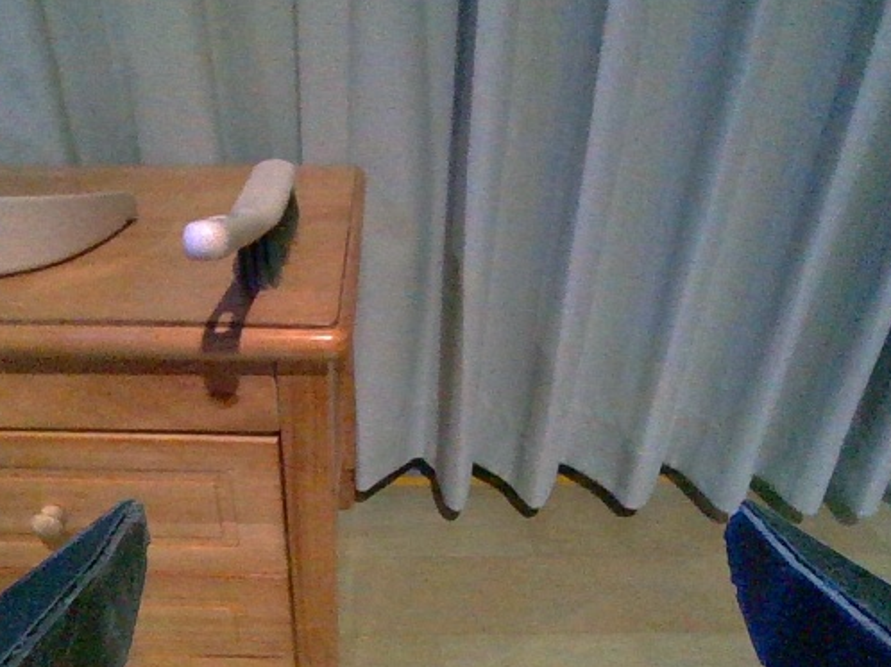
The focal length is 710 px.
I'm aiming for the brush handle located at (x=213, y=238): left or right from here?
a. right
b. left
b.
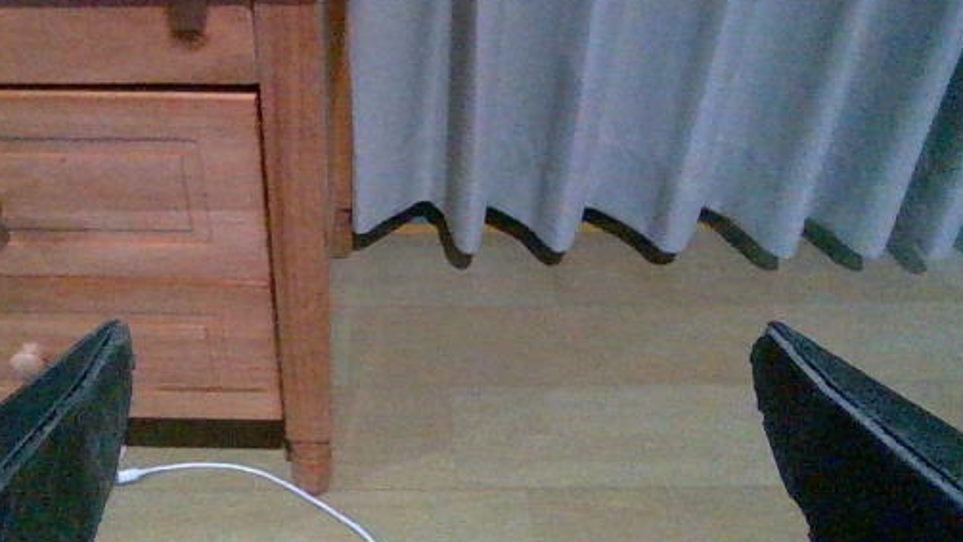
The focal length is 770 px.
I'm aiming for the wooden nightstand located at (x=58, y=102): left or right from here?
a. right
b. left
b.
